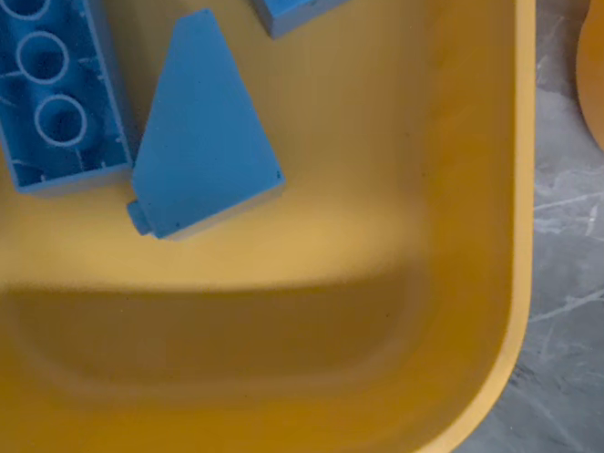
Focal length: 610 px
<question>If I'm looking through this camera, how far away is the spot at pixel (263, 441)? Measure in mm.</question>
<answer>172mm</answer>
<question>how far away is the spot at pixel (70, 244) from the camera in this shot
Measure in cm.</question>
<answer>21.0cm</answer>
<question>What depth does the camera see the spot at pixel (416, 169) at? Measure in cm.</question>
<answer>21.3cm</answer>
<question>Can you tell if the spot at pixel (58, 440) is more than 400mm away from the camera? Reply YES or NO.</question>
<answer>NO</answer>
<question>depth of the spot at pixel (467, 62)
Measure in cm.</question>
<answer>18.3cm</answer>
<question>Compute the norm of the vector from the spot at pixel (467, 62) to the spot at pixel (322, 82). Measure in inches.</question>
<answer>2.1in</answer>
